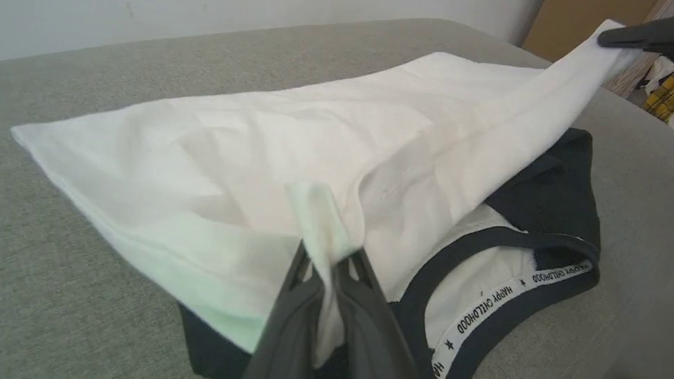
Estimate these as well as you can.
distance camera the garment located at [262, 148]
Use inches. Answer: Roughly 8 in from the viewpoint.
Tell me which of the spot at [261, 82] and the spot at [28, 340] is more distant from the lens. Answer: Farther: the spot at [261, 82]
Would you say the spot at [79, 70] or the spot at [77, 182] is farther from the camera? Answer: The spot at [79, 70] sits farther back.
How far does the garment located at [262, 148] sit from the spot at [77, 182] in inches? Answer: Somewhere around 4 in.
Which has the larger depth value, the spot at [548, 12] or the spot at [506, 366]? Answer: The spot at [548, 12] is more distant.
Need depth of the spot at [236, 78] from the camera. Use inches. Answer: It's roughly 12 in from the lens.
